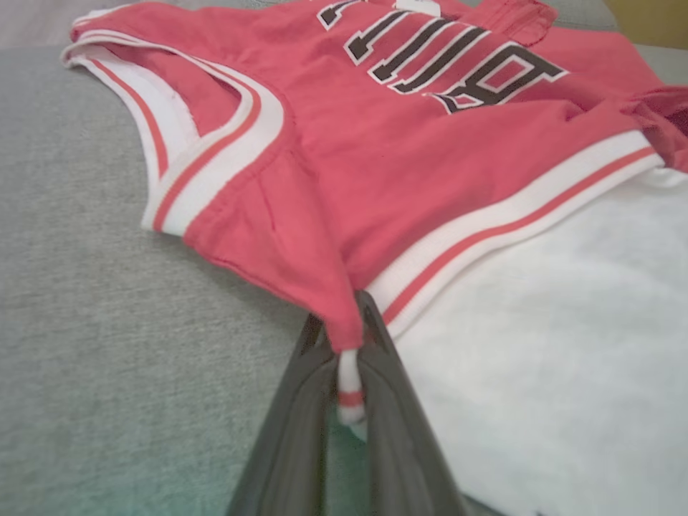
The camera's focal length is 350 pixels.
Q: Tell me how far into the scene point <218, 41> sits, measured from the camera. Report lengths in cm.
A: Its depth is about 20.4cm.
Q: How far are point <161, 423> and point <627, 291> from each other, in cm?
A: Best guess: 14.4cm.
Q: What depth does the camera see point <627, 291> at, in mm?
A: 112mm from the camera.
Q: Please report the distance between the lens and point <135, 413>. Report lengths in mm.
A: It's about 84mm away.
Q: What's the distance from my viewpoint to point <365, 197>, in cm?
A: Its depth is about 13.2cm.
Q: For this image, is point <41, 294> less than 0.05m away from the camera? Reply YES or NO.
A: NO.
